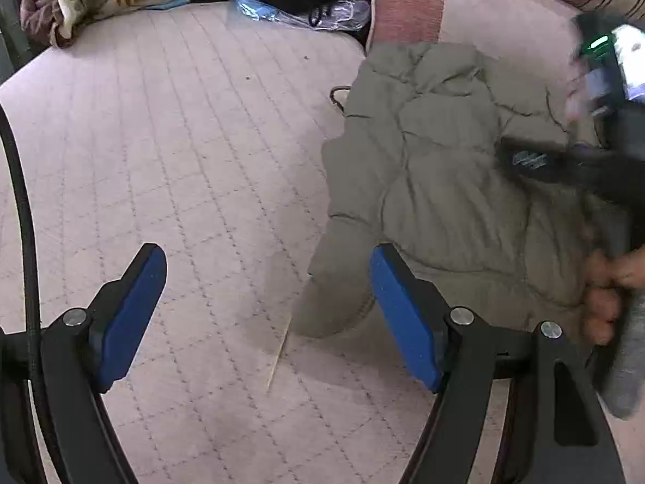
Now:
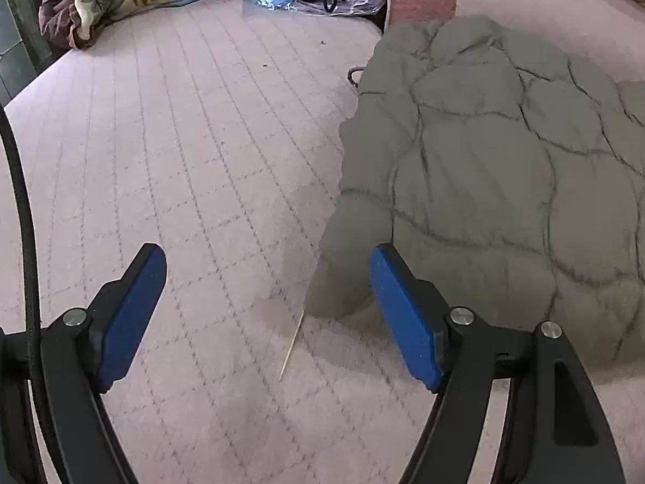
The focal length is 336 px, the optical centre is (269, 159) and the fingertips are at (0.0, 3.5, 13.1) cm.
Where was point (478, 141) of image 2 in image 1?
[460, 174]
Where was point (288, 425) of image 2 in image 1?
[274, 439]
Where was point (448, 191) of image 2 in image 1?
[433, 219]
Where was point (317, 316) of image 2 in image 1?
[300, 335]
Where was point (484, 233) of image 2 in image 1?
[466, 259]
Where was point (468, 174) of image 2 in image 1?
[451, 206]
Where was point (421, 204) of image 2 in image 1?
[408, 230]
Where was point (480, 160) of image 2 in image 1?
[462, 193]
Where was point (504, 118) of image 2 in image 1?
[485, 153]
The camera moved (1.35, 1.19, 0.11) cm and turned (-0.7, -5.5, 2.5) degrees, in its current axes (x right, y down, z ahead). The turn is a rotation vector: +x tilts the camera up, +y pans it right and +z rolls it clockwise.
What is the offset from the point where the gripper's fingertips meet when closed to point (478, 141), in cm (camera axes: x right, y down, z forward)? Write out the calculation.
In image 1: (460, 174)
Lens distortion: too large to triangulate
Depth ≈ 17.6 cm
Right of the camera ≈ 12.7 cm
Down from the camera ≈ -1.0 cm
From the fingertips = (right, down, depth) − fingertips = (12.7, -1.0, 17.6) − (0.0, 3.5, 13.1) = (12.7, -4.5, 4.5) cm
If I closed now, would that point be between the fingertips? no
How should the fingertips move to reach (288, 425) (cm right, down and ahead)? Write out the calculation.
In image 1: (274, 439)
Lens distortion: large, but it has little effect on this depth
Without the rotation = (274, 439) rotated by (0.7, 5.5, -2.5) degrees = (318, 433)
Parallax in x = 318 − 288 = 30 px
Pixels from centre = 318 − 269 = 49 px
Depth = (focal length × move right − pixels from centre × move ahead) ÷ parallax = (336 × 1.35 − 49 × 0.11) ÷ 30 = (453.6 − 5.39) ÷ 30 = 448.21 ÷ 30 = 14.9 cm
Right of the camera ≈ 1.1 cm
Down from the camera ≈ 15.4 cm
From the fingertips = (right, down, depth) − fingertips = (1.1, 15.4, 14.9) − (0.0, 3.5, 13.1) = (1.1, 11.9, 1.8) cm
If I closed now, would that point be between the fingertips? no
